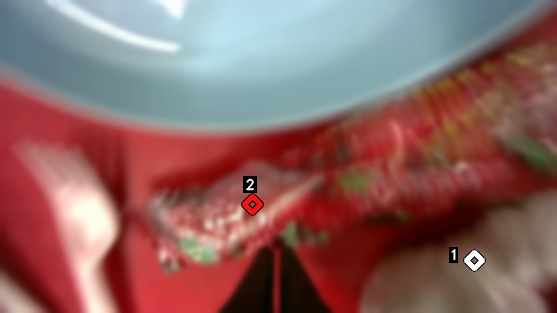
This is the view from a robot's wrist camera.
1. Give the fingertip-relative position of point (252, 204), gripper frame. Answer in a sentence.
The gripper-frame move from the fingertips to point (252, 204) is 7 mm left, 18 mm up and 6 mm forward.
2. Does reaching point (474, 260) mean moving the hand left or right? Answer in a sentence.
The lateral correction needed for point (474, 260) is to the right.
